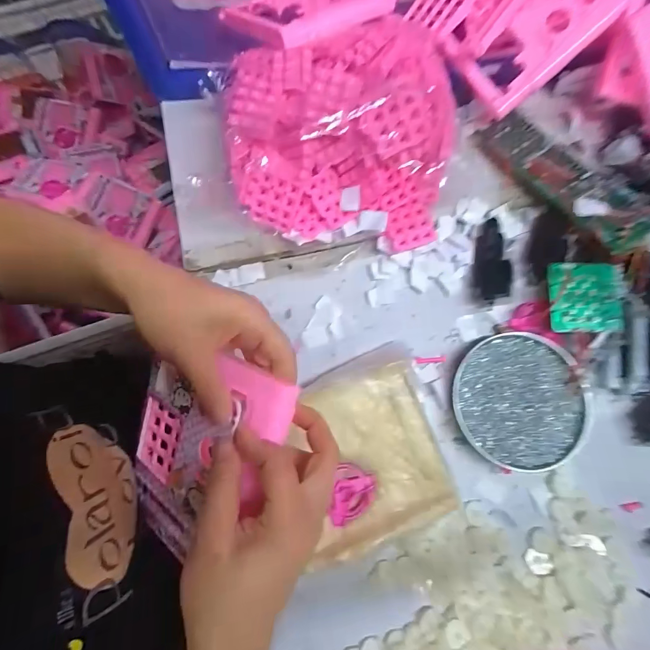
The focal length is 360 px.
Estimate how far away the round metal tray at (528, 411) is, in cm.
37.2
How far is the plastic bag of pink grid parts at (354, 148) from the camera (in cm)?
37.4
